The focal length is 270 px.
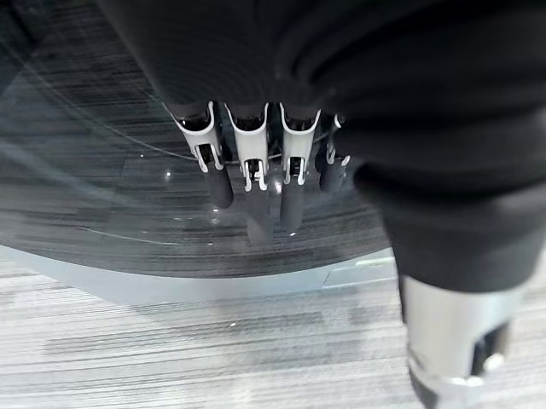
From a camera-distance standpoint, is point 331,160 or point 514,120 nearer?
point 514,120

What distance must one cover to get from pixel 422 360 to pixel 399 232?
0.040 m

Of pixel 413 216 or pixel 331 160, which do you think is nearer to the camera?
pixel 413 216

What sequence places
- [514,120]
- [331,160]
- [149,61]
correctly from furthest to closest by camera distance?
[331,160] > [149,61] > [514,120]

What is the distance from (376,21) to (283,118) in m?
0.070

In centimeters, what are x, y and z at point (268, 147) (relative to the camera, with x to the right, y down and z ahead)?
(-0.6, -4.2, 15.5)

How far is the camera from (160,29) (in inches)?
1.93

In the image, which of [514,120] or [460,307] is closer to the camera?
[514,120]

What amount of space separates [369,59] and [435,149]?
0.018 metres

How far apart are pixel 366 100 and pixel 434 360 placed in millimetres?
69

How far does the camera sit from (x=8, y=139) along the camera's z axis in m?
0.255

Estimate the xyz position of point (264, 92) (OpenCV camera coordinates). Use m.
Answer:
(-0.003, -0.029, 0.060)

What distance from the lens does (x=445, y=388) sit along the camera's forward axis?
0.074 m

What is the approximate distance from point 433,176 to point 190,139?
0.098m

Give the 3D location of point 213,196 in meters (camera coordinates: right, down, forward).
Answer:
(-0.036, -0.013, 0.145)

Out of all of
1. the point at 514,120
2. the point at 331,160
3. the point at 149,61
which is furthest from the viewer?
the point at 331,160

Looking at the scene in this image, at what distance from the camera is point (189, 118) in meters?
0.099

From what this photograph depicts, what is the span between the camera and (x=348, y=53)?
0.045 m

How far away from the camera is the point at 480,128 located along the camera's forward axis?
0.038 meters

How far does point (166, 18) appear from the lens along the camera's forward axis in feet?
0.154

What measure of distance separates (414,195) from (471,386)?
2.38 inches

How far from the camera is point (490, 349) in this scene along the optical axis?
0.073 metres

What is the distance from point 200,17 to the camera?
0.046 m
